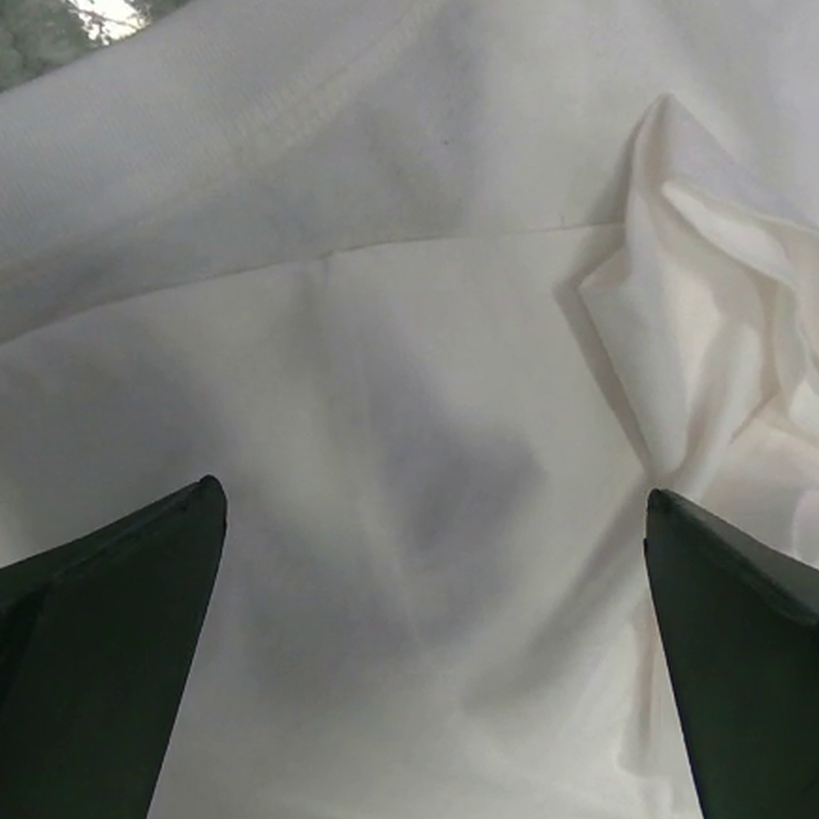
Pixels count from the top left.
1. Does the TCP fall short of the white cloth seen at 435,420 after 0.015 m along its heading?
Yes.
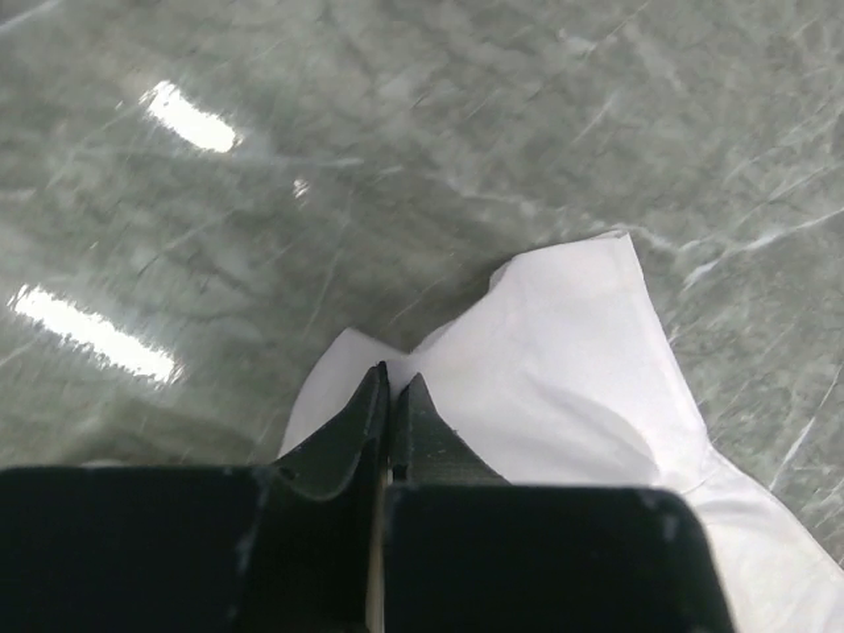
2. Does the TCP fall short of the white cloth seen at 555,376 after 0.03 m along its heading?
Yes.
